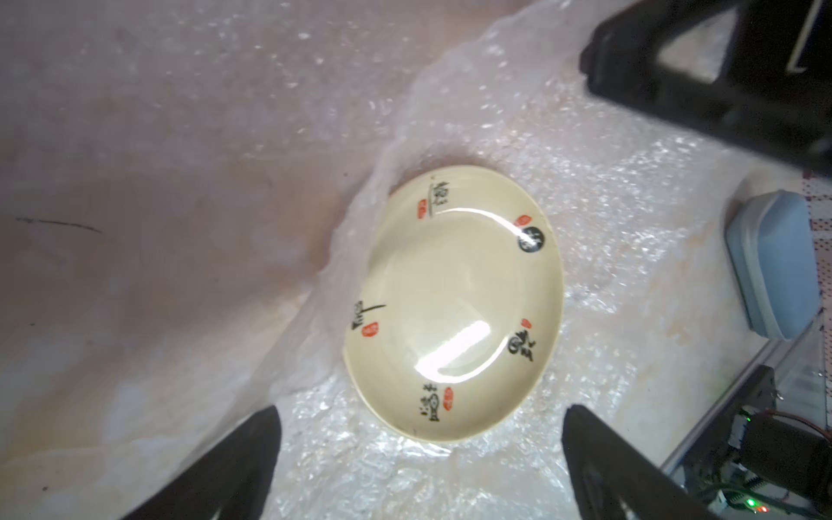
the cream dinner plate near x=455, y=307 less than 5 in from the end effector fingertips
Reply YES or NO.
Answer: YES
